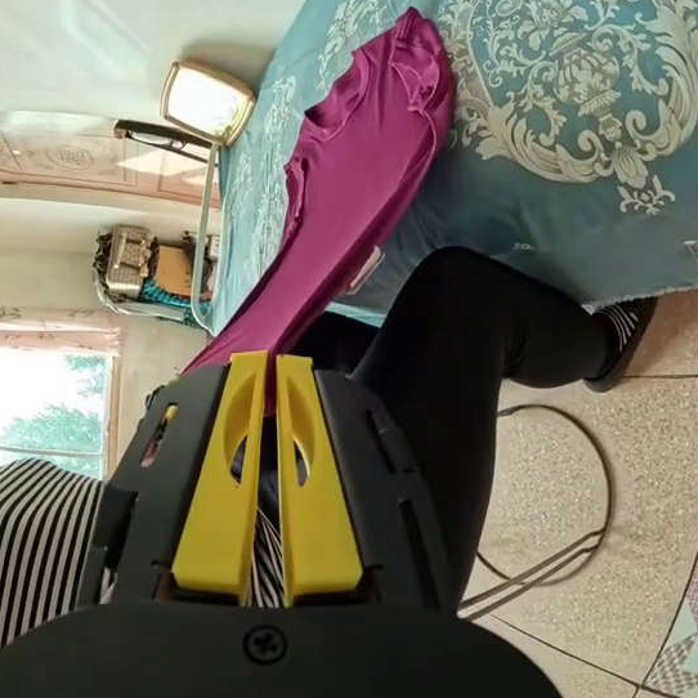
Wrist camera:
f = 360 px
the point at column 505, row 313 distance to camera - 493 mm
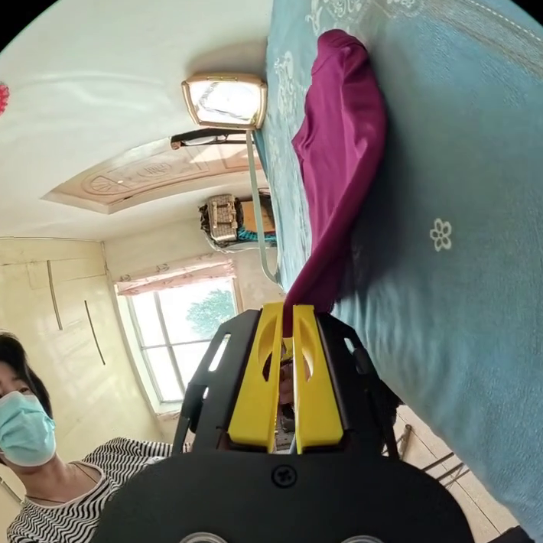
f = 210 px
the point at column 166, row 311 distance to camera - 4746 mm
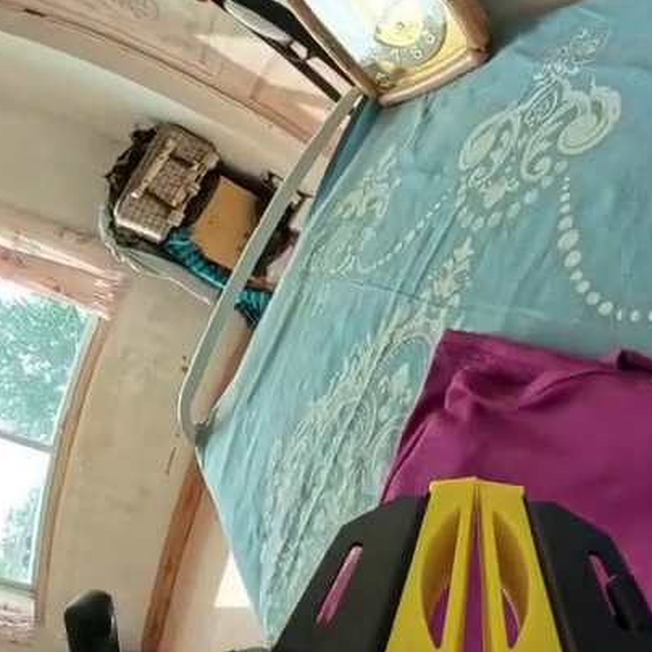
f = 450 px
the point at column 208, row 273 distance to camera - 3361 mm
